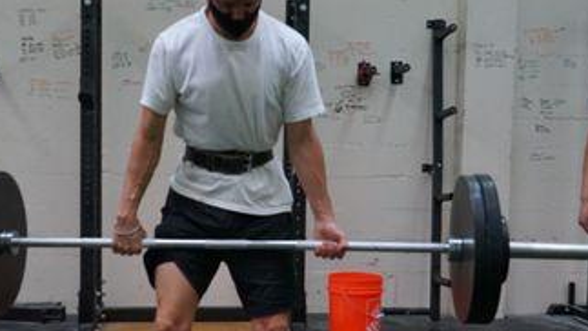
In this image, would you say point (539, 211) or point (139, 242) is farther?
point (539, 211)

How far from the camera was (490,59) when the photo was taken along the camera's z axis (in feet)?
12.6

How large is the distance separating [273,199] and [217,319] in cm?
192

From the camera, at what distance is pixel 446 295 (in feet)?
13.1

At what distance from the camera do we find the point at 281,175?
1.94m

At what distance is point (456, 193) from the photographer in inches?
77.9

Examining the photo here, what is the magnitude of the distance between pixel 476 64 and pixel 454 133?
1.13 feet

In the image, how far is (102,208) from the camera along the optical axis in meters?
3.68

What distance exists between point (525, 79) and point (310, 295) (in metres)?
1.50

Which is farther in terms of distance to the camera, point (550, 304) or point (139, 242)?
point (550, 304)

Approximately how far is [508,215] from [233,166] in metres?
2.42

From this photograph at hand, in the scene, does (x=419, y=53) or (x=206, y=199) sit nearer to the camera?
(x=206, y=199)

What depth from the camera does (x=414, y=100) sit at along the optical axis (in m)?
3.88

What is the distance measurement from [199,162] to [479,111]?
2.27 meters

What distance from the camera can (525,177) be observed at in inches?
157

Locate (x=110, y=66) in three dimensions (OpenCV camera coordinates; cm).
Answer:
(-85, -46, 362)

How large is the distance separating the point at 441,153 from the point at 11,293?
2294 mm

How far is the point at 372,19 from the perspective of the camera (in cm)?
383

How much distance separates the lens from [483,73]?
3.85m

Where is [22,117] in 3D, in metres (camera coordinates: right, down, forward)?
(-1.27, -0.23, 3.61)

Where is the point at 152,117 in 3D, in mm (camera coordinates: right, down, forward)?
(-332, -112, 1823)
